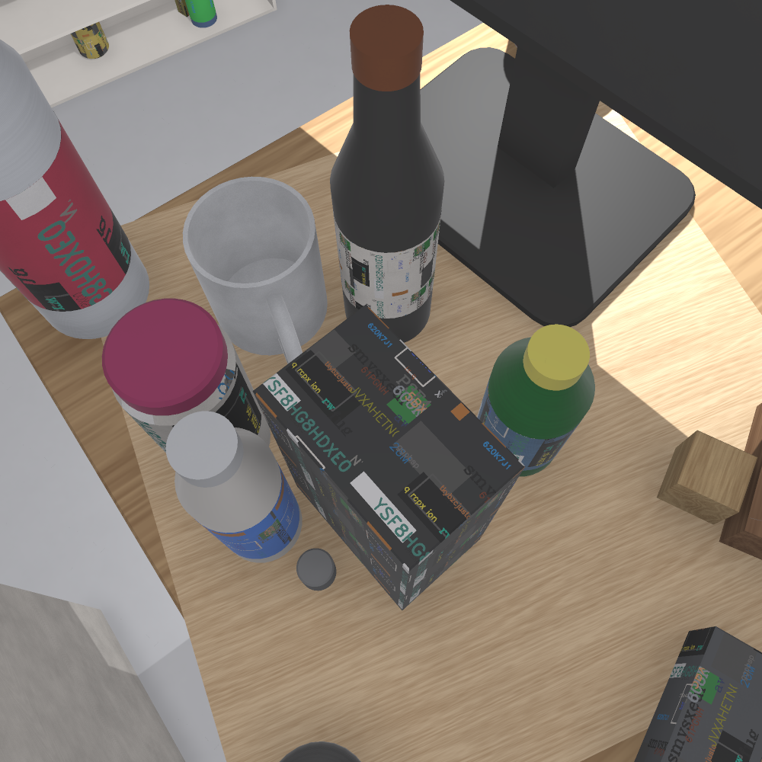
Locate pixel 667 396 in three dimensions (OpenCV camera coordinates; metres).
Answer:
(0.189, 0.010, 0.476)

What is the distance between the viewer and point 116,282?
46.4 centimetres

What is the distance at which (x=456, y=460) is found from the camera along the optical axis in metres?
0.293

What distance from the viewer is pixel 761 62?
33.8cm

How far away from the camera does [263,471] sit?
33.3cm

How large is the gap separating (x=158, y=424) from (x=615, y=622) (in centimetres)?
28.3

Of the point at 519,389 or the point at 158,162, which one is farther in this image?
the point at 158,162

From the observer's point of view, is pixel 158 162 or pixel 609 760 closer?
pixel 609 760

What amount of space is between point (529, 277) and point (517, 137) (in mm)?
106

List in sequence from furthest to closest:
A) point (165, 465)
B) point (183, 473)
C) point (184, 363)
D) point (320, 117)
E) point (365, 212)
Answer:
point (320, 117) → point (165, 465) → point (365, 212) → point (184, 363) → point (183, 473)

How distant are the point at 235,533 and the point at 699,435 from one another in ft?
0.898

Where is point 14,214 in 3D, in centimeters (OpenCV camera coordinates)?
(-18.8, -8.6, 37.1)

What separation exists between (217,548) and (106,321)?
0.171 m

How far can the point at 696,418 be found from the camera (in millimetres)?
470

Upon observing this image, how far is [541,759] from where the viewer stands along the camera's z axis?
39.4 centimetres

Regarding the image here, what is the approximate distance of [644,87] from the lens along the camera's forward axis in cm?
39.7

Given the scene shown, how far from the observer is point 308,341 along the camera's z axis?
49.4cm
